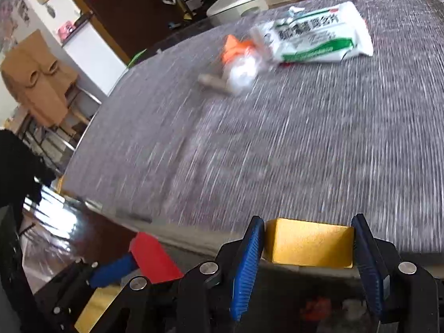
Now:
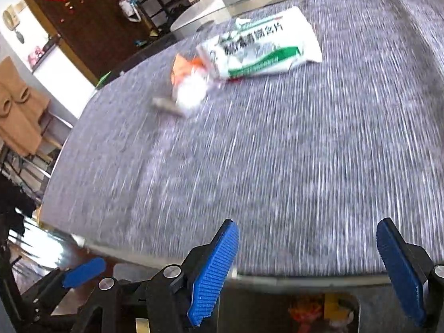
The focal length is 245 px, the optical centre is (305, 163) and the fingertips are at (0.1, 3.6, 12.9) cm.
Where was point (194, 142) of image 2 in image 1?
[244, 119]
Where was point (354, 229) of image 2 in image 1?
[403, 210]
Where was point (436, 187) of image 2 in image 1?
out of view
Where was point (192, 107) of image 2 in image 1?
[243, 86]
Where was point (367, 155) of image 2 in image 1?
[416, 145]
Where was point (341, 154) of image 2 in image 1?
[392, 142]
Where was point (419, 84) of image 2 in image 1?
out of view
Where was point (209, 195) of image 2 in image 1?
[259, 170]
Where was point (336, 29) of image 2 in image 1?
[385, 27]
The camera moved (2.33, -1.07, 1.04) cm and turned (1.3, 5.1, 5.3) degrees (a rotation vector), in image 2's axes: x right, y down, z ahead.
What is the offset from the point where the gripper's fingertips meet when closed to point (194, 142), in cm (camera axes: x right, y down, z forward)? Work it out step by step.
Same point in image 1: (244, 119)
Lens distortion: too large to triangulate
Depth ~ 22.6 cm
Right of the camera ~ -11.1 cm
Down from the camera ~ -2.1 cm
From the fingertips = (right, down, depth) - fingertips = (-11.1, -2.1, 22.6) - (0.1, 3.6, 12.9) = (-11.2, -5.7, 9.7) cm
Between the fingers? no
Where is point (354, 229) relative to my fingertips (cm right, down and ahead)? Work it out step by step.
Same point in image 1: (403, 210)
Lens distortion: too large to triangulate
Depth ~ 14.2 cm
Right of the camera ~ 3.0 cm
Down from the camera ~ 4.0 cm
From the fingertips = (right, down, depth) - fingertips = (3.0, 4.0, 14.2) - (0.1, 3.6, 12.9) = (2.9, 0.4, 1.3) cm
Between the fingers? maybe
